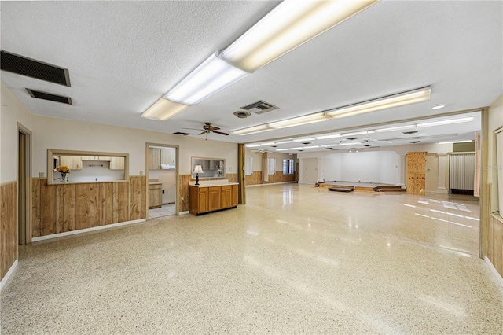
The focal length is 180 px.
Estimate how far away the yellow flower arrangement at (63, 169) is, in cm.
411.7
